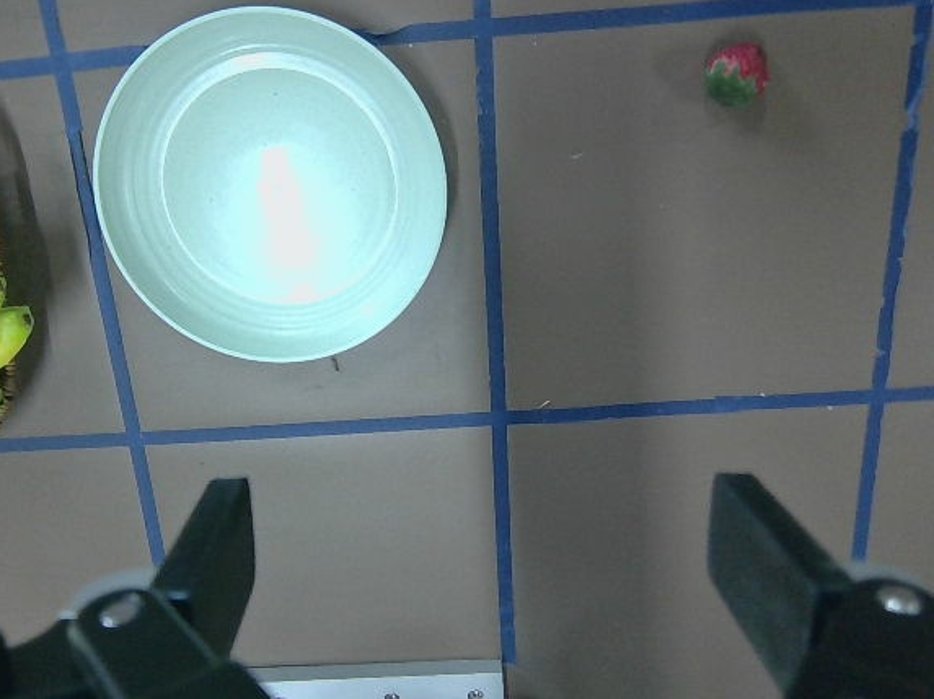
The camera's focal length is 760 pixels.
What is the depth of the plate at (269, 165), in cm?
42.3
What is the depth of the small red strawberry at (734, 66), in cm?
39.3
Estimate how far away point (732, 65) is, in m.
0.396
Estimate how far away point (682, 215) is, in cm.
44.7
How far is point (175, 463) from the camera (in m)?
0.504
